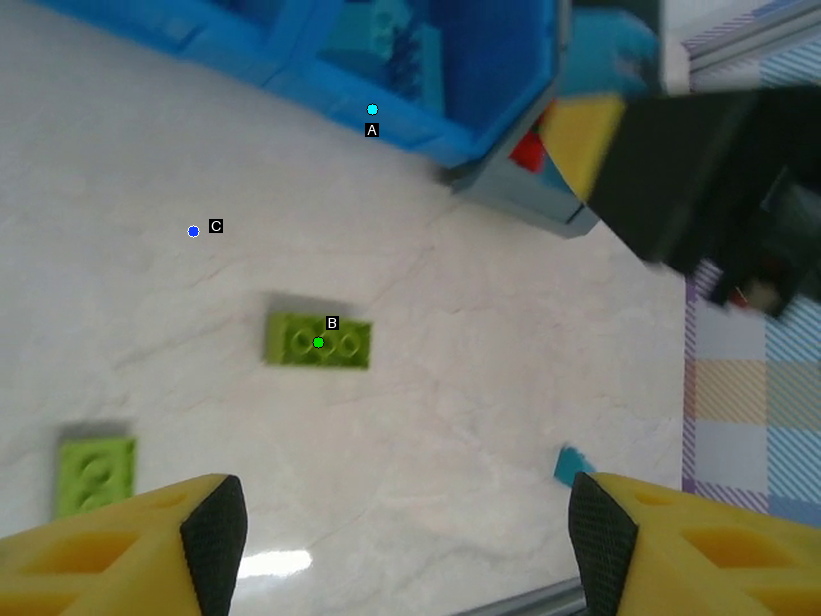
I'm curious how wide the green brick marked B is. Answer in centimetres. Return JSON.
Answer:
{"value_cm": 3.2}
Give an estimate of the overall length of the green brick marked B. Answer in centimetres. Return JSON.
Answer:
{"value_cm": 6.6}
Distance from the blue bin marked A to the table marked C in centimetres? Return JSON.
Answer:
{"value_cm": 12.6}
